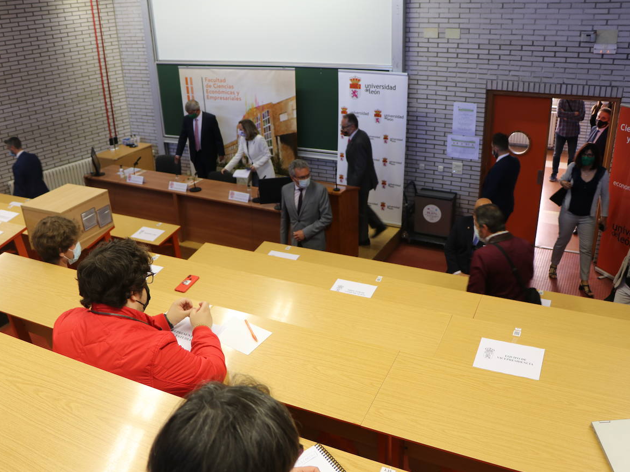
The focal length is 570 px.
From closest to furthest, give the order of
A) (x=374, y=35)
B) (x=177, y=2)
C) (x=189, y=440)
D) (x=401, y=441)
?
1. (x=189, y=440)
2. (x=401, y=441)
3. (x=374, y=35)
4. (x=177, y=2)

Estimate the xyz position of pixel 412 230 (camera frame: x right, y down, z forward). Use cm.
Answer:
(137, -8, 810)

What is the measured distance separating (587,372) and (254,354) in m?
1.59

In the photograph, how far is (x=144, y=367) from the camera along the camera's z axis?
2.29m

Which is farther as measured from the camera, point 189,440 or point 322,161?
point 322,161

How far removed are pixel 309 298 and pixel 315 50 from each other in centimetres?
548

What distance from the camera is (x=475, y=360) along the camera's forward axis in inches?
115

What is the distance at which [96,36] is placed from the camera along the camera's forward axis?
9.51 meters

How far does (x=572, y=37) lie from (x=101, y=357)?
623cm

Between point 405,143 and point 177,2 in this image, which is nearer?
point 405,143

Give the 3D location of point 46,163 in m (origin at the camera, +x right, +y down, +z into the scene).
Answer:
(-4.39, -1.18, 9.13)

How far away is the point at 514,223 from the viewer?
7825 millimetres

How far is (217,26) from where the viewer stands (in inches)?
346

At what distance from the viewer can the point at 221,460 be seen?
1170mm

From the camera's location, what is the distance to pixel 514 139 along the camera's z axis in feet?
25.4

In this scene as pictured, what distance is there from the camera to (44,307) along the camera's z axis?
3319mm

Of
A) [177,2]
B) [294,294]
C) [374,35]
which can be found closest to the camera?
[294,294]

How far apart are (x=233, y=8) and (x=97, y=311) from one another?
7.16m

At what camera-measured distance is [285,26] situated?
8226 millimetres

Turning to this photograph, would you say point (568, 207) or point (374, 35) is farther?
point (374, 35)

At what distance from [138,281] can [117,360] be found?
1.19 feet

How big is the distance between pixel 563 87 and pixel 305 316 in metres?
4.97

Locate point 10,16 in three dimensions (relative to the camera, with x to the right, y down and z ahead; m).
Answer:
(-4.48, -3.23, 8.22)
